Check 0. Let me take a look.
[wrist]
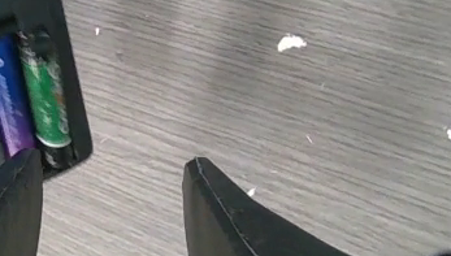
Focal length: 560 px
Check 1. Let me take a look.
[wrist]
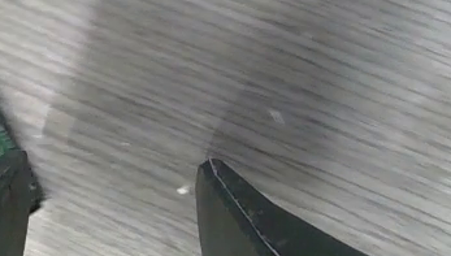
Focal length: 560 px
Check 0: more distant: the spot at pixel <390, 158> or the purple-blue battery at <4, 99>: spot at pixel <390, 158>
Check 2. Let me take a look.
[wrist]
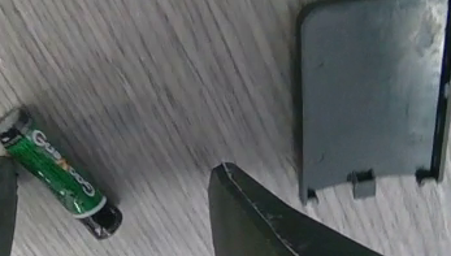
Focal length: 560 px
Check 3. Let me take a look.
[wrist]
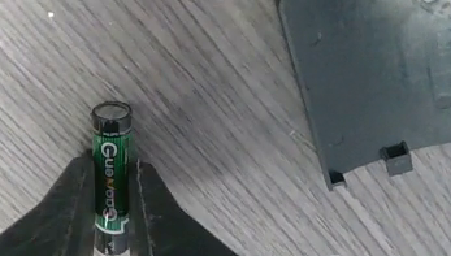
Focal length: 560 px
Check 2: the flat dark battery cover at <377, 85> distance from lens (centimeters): 15.2
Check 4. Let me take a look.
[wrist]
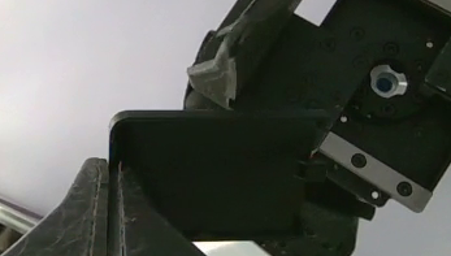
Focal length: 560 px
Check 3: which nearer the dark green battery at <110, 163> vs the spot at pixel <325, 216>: dark green battery at <110, 163>
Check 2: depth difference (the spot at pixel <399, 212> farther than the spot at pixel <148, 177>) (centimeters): 2.5
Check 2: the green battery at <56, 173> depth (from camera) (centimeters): 14.1
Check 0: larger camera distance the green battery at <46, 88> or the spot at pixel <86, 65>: spot at pixel <86, 65>
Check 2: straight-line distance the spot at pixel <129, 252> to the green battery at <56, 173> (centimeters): 3.9
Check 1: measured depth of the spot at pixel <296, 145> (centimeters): 14.8
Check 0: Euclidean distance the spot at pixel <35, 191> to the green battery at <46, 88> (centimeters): 3.7
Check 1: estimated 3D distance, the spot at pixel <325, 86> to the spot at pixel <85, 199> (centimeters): 7.5
